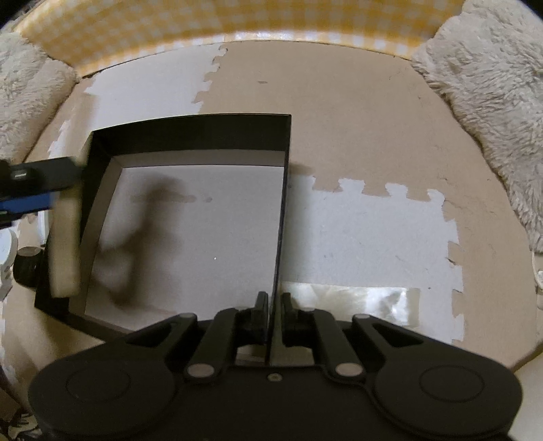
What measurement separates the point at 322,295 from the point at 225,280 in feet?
0.26

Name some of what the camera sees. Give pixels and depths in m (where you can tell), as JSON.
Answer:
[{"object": "black open box", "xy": [190, 134], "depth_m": 0.200}, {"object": "stick", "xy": [64, 244]}]

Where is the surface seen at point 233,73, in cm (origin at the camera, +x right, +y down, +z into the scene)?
(-6.2, -23.1, 30.3)

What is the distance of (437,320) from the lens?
0.18 metres

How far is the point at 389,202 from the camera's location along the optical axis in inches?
8.85

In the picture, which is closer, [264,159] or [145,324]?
[145,324]

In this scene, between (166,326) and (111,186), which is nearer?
(166,326)

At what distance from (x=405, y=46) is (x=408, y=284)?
0.40 metres

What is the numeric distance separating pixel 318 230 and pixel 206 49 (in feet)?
1.23

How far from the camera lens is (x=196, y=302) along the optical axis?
0.20 meters

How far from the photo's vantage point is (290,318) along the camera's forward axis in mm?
97

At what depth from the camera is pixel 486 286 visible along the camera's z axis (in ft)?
0.62

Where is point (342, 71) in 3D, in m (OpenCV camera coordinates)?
(0.094, -0.233, 0.298)

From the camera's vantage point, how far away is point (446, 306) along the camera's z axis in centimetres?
18.9

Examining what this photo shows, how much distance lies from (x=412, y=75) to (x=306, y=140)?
0.809 ft

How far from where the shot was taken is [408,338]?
6.9 cm

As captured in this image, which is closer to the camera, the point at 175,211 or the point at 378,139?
the point at 175,211

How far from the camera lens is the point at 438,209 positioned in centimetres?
22.1
